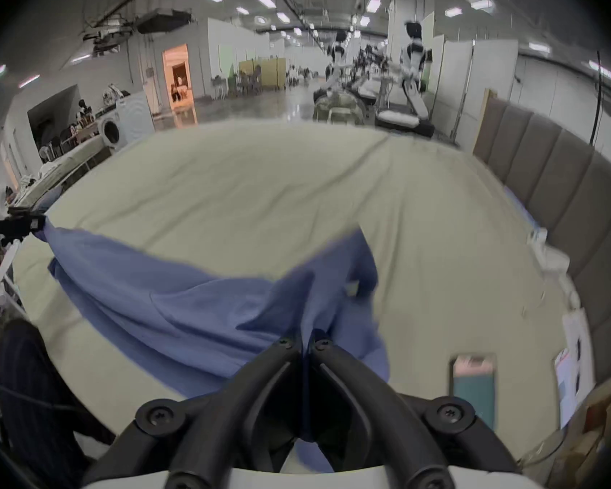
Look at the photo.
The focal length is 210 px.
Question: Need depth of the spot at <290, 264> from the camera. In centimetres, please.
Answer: 28.3

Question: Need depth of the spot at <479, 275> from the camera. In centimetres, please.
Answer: 26.9

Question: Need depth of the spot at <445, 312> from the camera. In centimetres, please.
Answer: 22.9

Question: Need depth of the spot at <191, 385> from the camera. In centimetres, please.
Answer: 15.6

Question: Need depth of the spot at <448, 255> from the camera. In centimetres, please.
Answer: 30.0

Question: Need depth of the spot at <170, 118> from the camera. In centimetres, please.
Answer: 389.7

